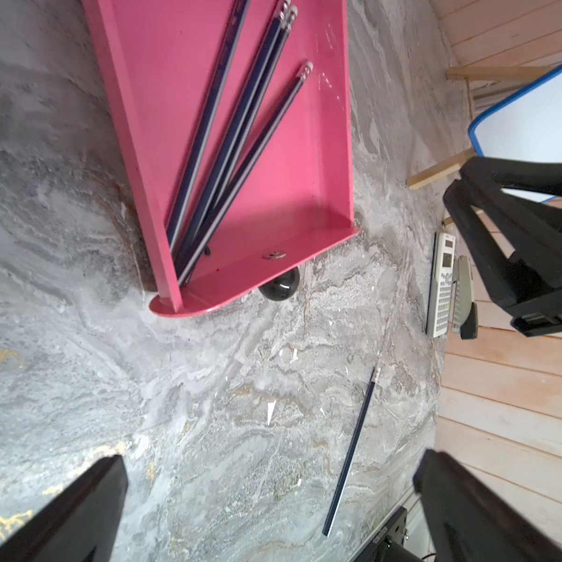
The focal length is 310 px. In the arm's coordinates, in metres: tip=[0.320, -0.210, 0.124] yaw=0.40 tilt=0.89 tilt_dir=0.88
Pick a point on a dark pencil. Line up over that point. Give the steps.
Dark pencil: at (197, 139)
Spot straight below the gripper: (120, 373)
Offset right in the picture ≈ 0.041 m
Offset up in the picture ≈ 0.120 m
Picture right, in the arm's axes = (cos(yaw), sin(yaw)) = (cos(0.40), sin(0.40)) = (0.921, 0.389)
Picture up, in the arm's axes = (-sin(yaw), cos(yaw)) = (-0.389, 0.921)
Move = offset right × picture right + offset up × picture up = 0.041 × (0.921, 0.389) + 0.120 × (-0.389, 0.921) = (-0.009, 0.126) m
Goal = tip + move = (0.320, -0.210) + (-0.009, 0.126) = (0.311, -0.084) m
Length of the move = √((-0.009)² + 0.126²) = 0.126 m
Lined up to begin with (within 0.02 m)? 0.126 ≥ 0.02, so no
